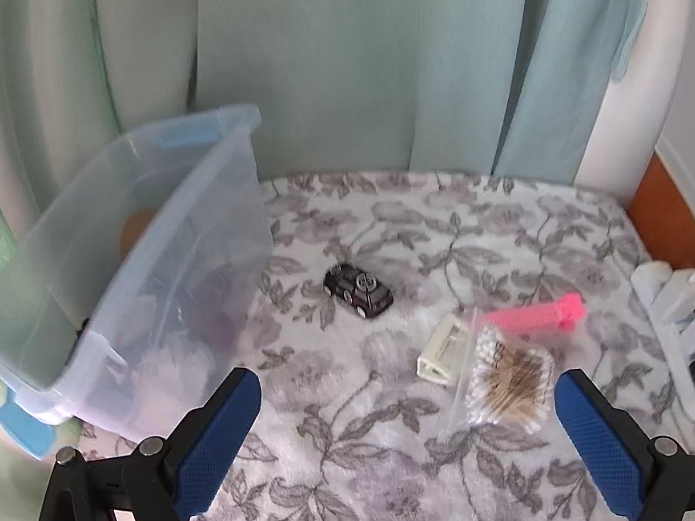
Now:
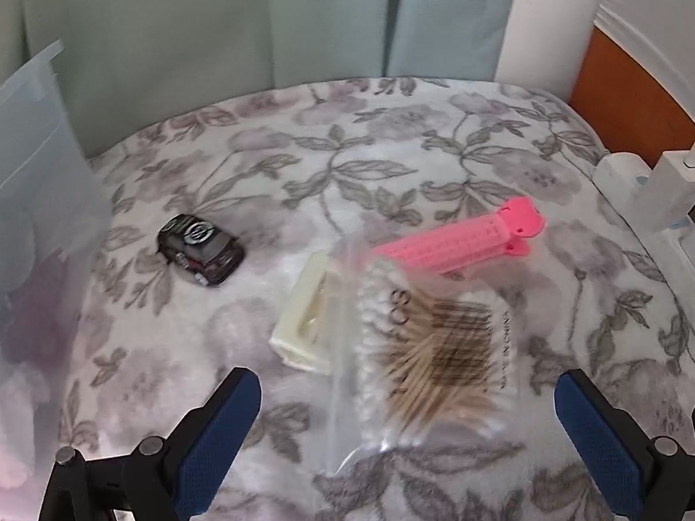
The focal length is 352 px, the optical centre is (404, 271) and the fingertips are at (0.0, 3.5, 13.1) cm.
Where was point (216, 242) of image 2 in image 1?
[379, 291]
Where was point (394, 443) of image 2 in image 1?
[484, 419]
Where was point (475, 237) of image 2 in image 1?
[541, 315]
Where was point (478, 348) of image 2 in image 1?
[533, 379]
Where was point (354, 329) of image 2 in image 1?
[473, 360]
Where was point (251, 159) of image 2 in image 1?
[393, 229]
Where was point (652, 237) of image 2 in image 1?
[661, 327]
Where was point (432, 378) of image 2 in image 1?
[508, 389]
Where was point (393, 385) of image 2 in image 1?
[490, 390]
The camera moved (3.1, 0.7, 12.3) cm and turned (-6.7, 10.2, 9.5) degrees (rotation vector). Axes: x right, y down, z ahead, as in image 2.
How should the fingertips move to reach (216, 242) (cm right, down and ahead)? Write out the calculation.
Same point in image 1: (379, 291)
Lens distortion: too large to triangulate
Estimated depth ≈ 18.1 cm
Right of the camera ≈ -10.8 cm
Down from the camera ≈ -1.7 cm
From the fingertips = (right, down, depth) − fingertips = (-10.8, -1.7, 18.1) − (0.0, 3.5, 13.1) = (-10.8, -5.2, 5.0) cm
Between the fingers? no
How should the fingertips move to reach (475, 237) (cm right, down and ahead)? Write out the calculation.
Same point in image 1: (541, 315)
Lens distortion: too large to triangulate
Estimated depth ≈ 18.9 cm
Right of the camera = (x − centre x) × depth ÷ focal length = (475 − 404) × 18.9 ÷ 352 = 3.8 cm
Down from the camera = (y − centre y) × depth ÷ focal length = (237 − 271) × 18.9 ÷ 352 = -1.8 cm
From the fingertips = (right, down, depth) − fingertips = (3.8, -1.8, 18.9) − (0.0, 3.5, 13.1) = (3.8, -5.3, 5.8) cm
Between the fingers? no
